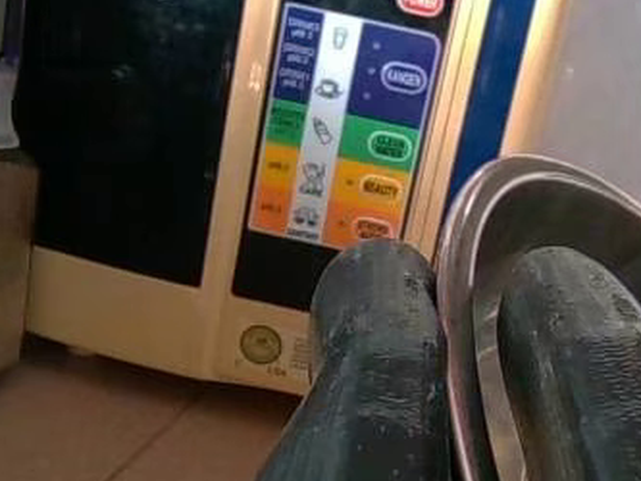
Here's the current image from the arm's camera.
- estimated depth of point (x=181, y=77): 35.3 centimetres
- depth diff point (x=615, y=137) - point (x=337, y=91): 14.4 centimetres
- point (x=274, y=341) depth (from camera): 36.6 centimetres
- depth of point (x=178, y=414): 38.4 centimetres
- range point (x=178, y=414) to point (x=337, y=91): 17.4 centimetres
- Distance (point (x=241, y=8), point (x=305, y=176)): 7.7 centimetres
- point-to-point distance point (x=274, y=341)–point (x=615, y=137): 26.9 centimetres
